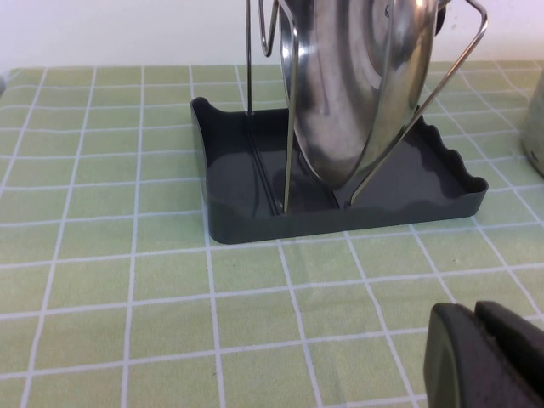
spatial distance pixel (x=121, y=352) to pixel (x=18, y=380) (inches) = 2.2
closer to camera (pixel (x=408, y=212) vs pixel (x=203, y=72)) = pixel (x=408, y=212)
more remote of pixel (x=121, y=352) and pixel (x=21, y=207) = pixel (x=21, y=207)
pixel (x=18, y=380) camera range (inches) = 11.1
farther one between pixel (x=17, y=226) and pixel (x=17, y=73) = pixel (x=17, y=73)
